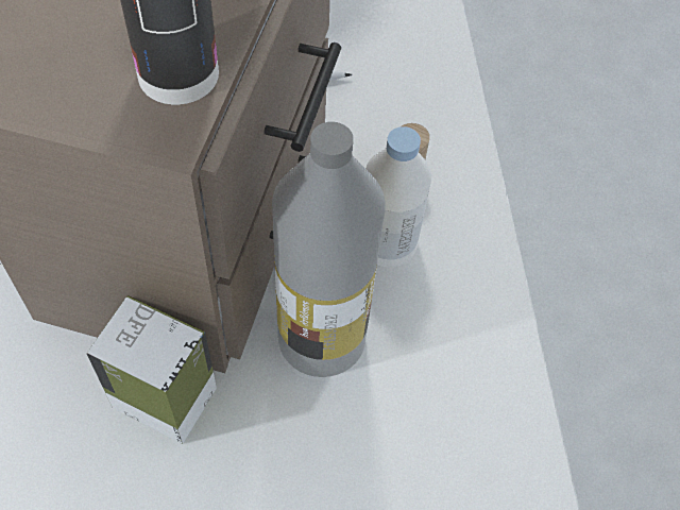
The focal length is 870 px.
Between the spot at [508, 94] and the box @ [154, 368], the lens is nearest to the box @ [154, 368].
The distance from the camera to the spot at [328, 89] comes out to 1.047 m.
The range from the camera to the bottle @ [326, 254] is 0.656 m.
